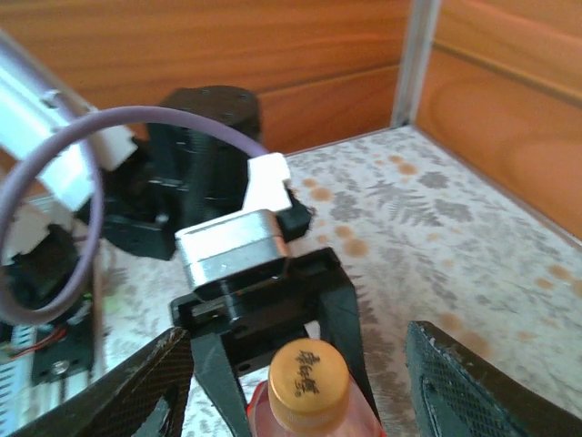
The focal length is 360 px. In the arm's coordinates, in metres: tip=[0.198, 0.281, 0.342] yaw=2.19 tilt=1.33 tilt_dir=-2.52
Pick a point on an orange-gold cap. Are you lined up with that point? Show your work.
Orange-gold cap: at (307, 370)
Going straight down, the gripper lands at: (300, 395)
Gap right in the image ≈ 0.003 m
Gap up in the image ≈ 0.008 m
Image right, in the arm's axes = (cos(yaw), sin(yaw)) = (cos(2.19), sin(2.19)) = (-0.580, 0.814)
Image up, in the arm's axes = (-sin(yaw), cos(yaw)) = (-0.814, -0.580)
Move = gap right * image right + gap up * image up = 0.003 * (-0.580, 0.814) + 0.008 * (-0.814, -0.580) = (-0.008, -0.002) m
Target = tip + move = (0.198, 0.281) + (-0.008, -0.002) = (0.190, 0.279) m
Distance to move = sqrt((-0.008)^2 + (-0.002)^2) = 0.008 m
Lined up (within 0.02 m)? 0.008 < 0.02, so yes
